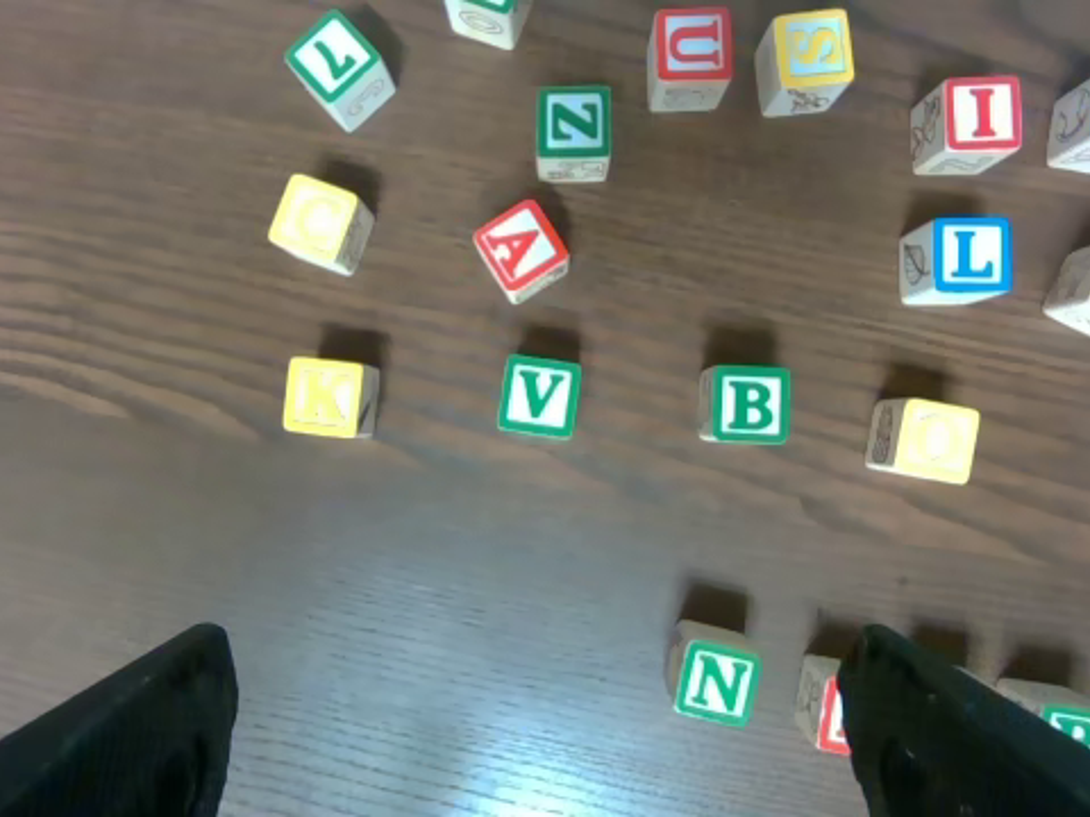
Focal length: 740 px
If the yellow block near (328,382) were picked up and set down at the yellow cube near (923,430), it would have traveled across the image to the right.
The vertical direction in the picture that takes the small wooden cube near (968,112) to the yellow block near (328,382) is down.
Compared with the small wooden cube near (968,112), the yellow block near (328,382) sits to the left in the photo.
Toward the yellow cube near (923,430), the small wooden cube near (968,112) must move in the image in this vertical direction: down.
